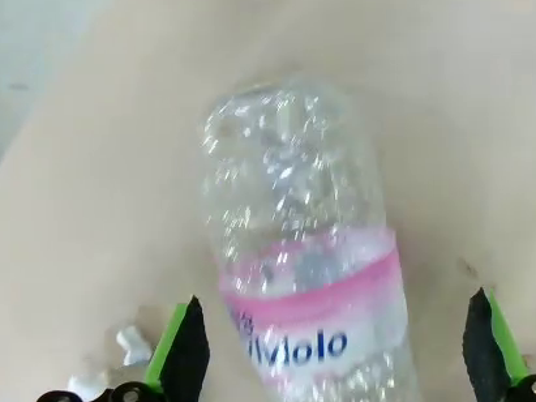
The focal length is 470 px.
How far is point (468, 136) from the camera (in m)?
0.161
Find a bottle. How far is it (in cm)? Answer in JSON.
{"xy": [299, 191], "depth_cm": 12.9}
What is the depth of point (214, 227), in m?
0.137
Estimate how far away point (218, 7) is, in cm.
16.2
